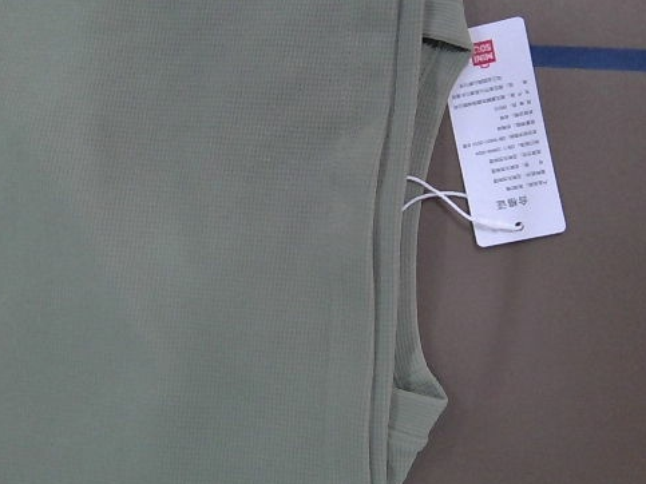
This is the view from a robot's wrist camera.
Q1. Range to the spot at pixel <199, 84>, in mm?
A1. 293 millimeters

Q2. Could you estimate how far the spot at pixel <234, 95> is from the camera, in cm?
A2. 29.1 centimeters

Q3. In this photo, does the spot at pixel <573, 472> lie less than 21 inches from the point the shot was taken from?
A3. yes

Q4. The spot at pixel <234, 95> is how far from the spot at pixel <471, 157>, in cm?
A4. 11.5 centimeters

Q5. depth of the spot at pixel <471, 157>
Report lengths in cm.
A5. 28.3 centimeters

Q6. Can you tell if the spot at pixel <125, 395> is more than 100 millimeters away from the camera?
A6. yes

